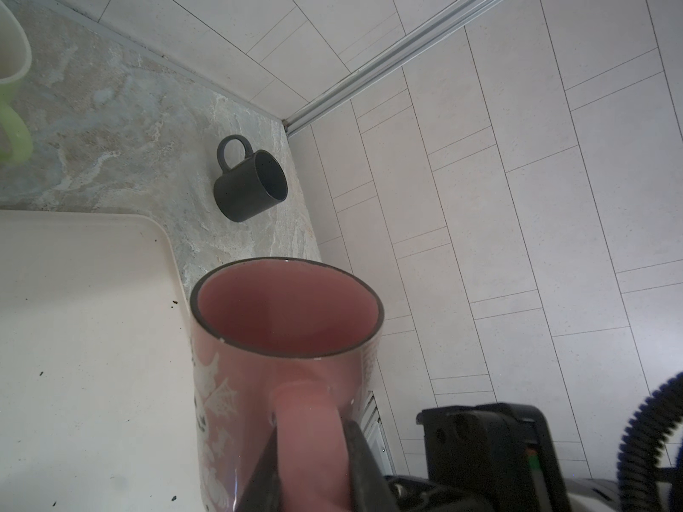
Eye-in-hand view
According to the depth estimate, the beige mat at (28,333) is 0.219 metres from the camera.
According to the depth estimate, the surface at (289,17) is 0.510 metres from the camera.
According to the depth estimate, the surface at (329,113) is 0.782 metres from the camera.
